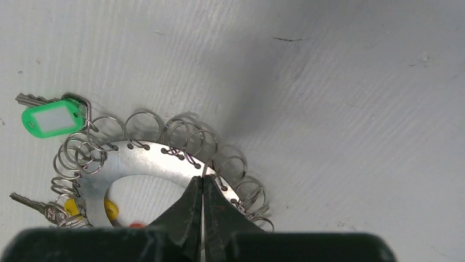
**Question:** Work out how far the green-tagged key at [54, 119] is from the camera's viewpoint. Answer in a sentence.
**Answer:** From where the picture was taken, the green-tagged key at [54, 119] is about 0.177m away.

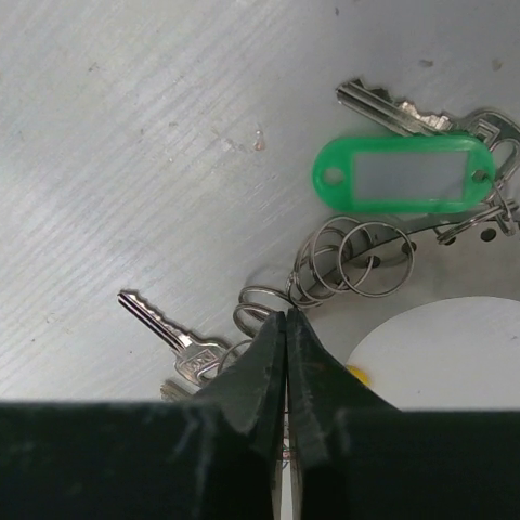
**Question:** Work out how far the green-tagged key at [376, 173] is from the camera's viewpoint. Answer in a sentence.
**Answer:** From where the picture was taken, the green-tagged key at [376, 173] is about 0.130m away.

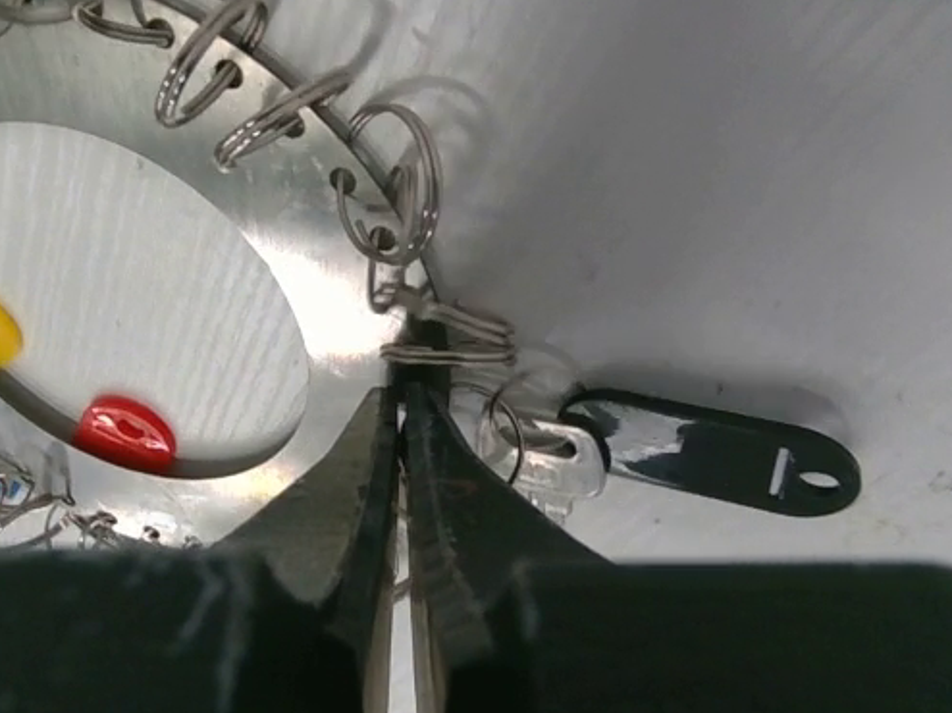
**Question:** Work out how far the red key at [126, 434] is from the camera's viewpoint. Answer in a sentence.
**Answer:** From where the picture was taken, the red key at [126, 434] is about 0.186m away.

